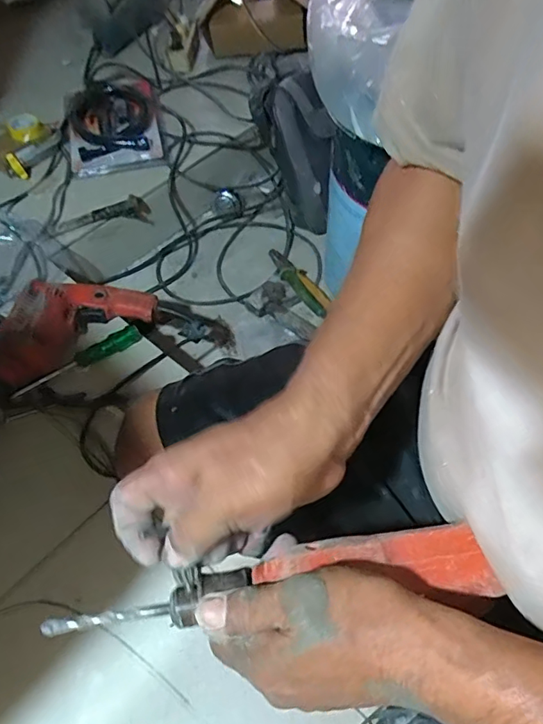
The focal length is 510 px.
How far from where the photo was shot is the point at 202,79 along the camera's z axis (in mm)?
1179

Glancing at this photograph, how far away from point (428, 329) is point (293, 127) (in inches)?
29.55

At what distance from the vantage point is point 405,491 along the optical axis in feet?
1.366

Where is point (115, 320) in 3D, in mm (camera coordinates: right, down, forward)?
(-231, -60, 767)

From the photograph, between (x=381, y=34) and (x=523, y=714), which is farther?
(x=381, y=34)

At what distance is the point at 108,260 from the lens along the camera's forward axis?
96.9 centimetres

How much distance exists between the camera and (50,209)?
2.984 feet

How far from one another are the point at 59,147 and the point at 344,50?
23.59 inches

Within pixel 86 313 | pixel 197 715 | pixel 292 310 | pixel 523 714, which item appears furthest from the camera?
pixel 292 310

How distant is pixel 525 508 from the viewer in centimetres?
21.3

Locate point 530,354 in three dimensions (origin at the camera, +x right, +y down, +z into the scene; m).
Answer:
(0.112, -0.003, 0.217)

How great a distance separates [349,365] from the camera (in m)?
0.293

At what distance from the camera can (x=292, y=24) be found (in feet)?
3.952

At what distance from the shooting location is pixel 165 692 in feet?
1.627

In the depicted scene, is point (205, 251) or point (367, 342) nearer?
point (367, 342)

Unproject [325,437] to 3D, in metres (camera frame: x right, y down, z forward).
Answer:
(0.029, 0.041, 0.275)

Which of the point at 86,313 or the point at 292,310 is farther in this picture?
the point at 292,310

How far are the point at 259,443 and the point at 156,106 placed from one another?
0.987 metres

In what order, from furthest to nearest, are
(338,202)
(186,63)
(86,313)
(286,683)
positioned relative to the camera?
1. (186,63)
2. (338,202)
3. (86,313)
4. (286,683)

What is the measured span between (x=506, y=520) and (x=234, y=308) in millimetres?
755

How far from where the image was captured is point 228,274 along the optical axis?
0.977m

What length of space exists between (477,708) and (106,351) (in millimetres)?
636

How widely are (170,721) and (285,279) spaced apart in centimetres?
71.0
